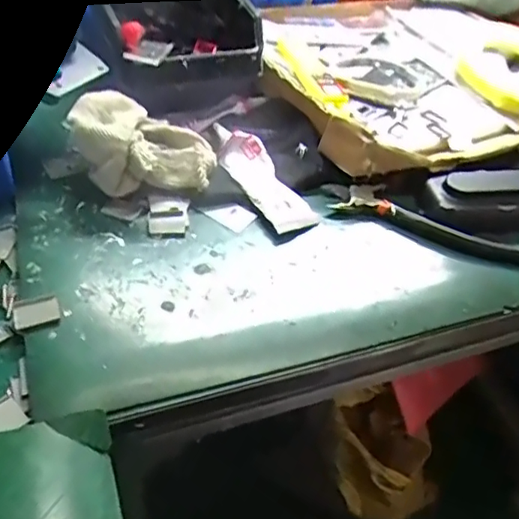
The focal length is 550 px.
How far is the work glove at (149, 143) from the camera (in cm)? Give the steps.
Edge pixels: (66, 116), (204, 189)
Actual span: about 10.5 cm
Apparent span = sqrt((204 - 66)^2 + (189 - 116)^2) = 156 px
Distance = focal length * actual span / apparent span = 550 * 10.5 / 156 = 37.0 cm
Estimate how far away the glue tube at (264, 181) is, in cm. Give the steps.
Edge pixels: (215, 123), (304, 228)
Actual span: about 10.1 cm
Apparent span = sqrt((304 - 215)^2 + (228 - 123)^2) = 138 px
Distance = focal length * actual span / apparent span = 550 * 10.1 / 138 = 40.3 cm
